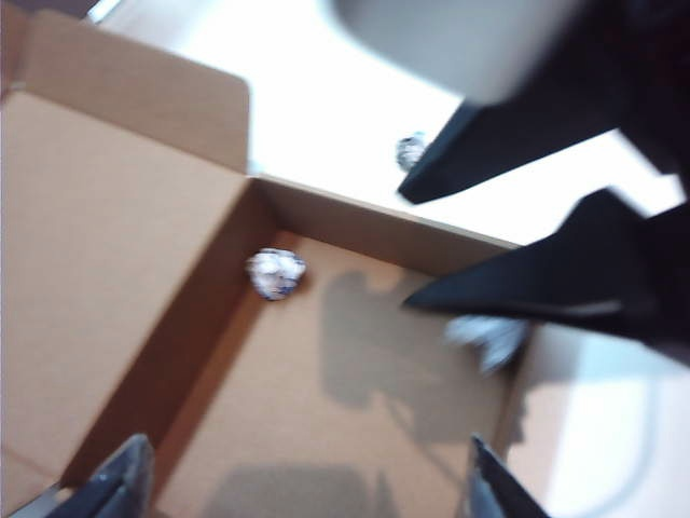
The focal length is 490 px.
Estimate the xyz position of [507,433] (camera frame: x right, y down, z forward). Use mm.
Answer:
(73, 82, 233)

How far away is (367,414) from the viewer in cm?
28.9

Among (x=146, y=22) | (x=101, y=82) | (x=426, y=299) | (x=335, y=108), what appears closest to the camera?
(x=426, y=299)

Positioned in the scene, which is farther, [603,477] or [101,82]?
[101,82]

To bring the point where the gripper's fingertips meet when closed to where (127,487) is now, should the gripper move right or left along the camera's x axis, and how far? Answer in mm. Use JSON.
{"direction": "left", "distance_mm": 31}

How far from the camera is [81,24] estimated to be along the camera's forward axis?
319 mm

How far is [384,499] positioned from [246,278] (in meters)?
0.163

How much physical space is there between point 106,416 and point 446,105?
32.4cm

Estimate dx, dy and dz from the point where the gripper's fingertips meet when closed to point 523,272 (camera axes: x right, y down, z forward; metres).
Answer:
(0.049, -0.035, 0.021)

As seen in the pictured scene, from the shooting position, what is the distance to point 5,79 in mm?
338

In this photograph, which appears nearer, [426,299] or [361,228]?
[426,299]

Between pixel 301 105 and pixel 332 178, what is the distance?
0.283 ft

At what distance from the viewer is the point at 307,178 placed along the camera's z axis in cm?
38.2

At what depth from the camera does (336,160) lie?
38.7 cm

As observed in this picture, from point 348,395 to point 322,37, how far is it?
334mm

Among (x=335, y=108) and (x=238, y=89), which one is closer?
(x=238, y=89)

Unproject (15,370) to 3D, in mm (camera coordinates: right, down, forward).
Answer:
(-178, 58, 258)

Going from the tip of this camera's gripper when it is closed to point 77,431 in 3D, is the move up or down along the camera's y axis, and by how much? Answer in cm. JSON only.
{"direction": "down", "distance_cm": 4.7}

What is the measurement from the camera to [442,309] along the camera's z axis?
0.461 feet

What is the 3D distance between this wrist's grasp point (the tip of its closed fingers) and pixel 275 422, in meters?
0.211

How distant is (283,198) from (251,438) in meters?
0.150

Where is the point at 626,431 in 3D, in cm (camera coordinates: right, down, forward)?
(14.9, 9.3, 26.9)

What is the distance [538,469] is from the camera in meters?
0.265

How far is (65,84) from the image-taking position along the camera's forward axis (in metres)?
0.333

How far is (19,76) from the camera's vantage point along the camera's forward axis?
1.119 feet

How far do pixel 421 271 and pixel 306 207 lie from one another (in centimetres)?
8.7

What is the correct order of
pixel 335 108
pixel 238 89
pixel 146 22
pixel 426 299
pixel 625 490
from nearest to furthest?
pixel 426 299 < pixel 625 490 < pixel 238 89 < pixel 335 108 < pixel 146 22
